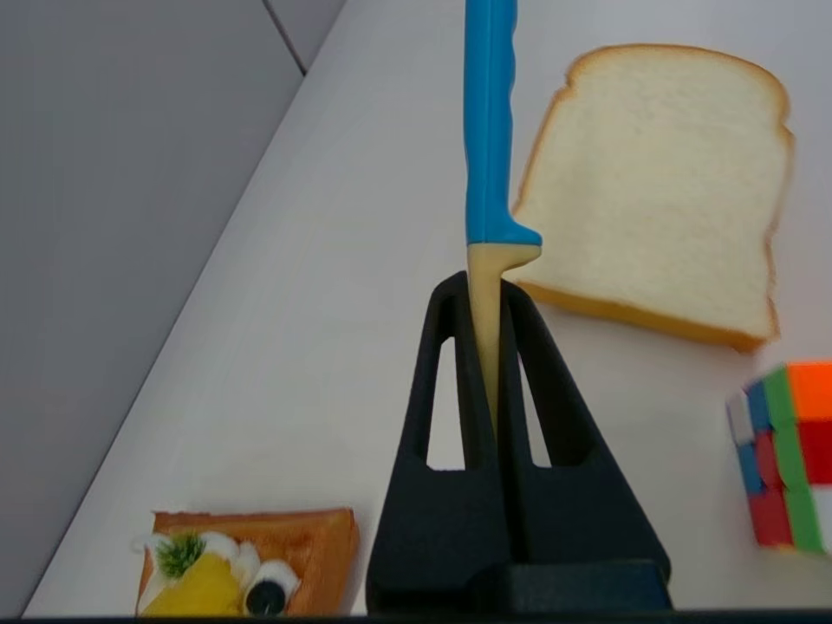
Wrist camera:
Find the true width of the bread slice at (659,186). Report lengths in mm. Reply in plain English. The bread slice at (659,186) is approximately 102mm in width.
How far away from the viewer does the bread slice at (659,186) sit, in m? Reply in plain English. The depth of the bread slice at (659,186) is 0.232m.
